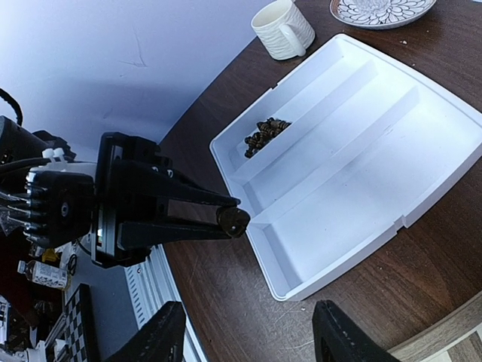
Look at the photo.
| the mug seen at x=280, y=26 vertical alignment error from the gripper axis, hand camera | Up by 17.3 centimetres |
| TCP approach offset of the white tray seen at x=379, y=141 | 20.5 centimetres |
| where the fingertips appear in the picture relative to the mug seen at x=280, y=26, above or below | Below |
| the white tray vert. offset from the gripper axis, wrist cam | Up by 1.9 centimetres |
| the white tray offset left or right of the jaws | Right by 15.7 centimetres |
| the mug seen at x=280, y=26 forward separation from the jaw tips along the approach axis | 38.7 centimetres |
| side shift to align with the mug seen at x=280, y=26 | Right by 5.8 centimetres |
